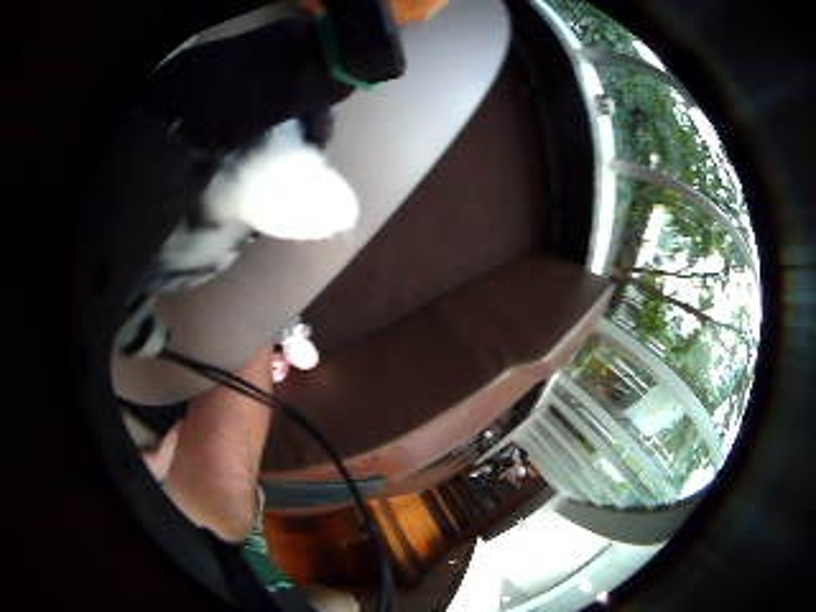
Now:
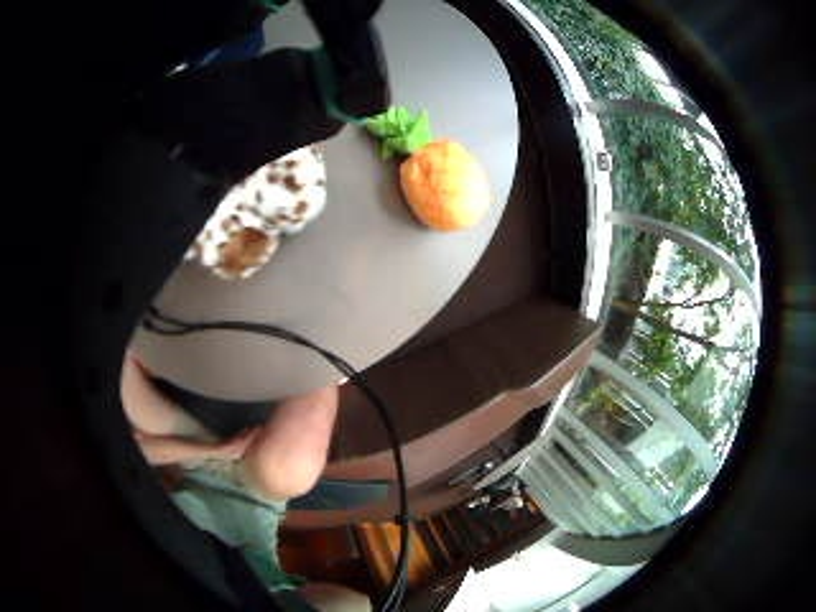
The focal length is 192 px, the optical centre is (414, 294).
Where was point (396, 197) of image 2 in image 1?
out of view
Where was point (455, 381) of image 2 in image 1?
[457, 359]
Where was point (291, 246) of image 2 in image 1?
out of view
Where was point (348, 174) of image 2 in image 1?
out of view
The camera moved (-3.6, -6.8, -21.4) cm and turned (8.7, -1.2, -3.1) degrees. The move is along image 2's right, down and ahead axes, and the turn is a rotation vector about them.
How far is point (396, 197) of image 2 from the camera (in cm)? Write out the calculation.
In image 1: out of view, so can't triangulate
Depth ≈ 24.5 cm
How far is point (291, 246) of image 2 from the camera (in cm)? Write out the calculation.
In image 1: out of view, so can't triangulate
Depth ≈ 21.2 cm
